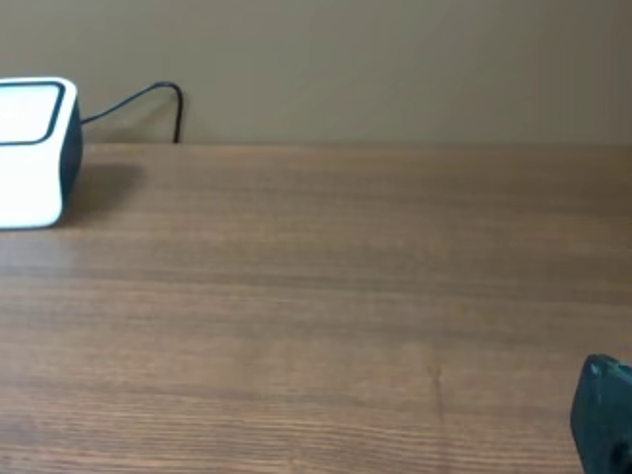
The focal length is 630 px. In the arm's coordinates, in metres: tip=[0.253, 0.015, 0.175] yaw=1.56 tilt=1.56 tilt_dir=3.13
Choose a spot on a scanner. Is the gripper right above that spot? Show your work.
Scanner: pixel (16, 155)
Spot straight below the gripper: below the picture
Error right in the picture ~ -0.200 m
Error up in the picture ~ 0.362 m
Picture right, in the arm's axes = (cos(yaw), sin(yaw)) = (cos(1.56), sin(1.56)) = (0.011, 1.000)
Picture up, in the arm's axes = (-sin(yaw), cos(yaw)) = (-1.000, 0.011)
Move = error right * picture right + error up * picture up = -0.200 * (0.011, 1.000) + 0.362 * (-1.000, 0.011) = (-0.364, -0.196) m
New position = tip + move = (0.253, 0.015) + (-0.364, -0.196) = (-0.111, -0.181) m
Distance to move = sqrt((-0.364)**2 + (-0.196)**2) = 0.413 m
Lined up (within 0.02 m)? 0.413 >= 0.02, so no
